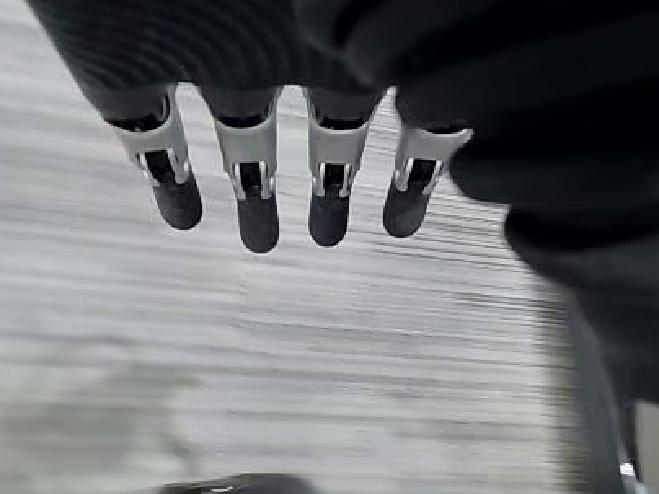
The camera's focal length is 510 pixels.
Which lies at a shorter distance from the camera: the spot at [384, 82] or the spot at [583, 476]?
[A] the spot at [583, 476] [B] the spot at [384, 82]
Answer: B
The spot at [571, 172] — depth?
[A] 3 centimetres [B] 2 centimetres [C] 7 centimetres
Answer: C
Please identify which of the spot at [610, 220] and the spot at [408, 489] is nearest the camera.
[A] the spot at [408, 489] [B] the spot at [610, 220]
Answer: B
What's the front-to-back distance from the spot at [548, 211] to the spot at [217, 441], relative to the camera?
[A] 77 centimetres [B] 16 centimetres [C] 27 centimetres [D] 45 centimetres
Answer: D
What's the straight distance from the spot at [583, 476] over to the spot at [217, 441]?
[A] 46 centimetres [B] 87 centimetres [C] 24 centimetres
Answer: A
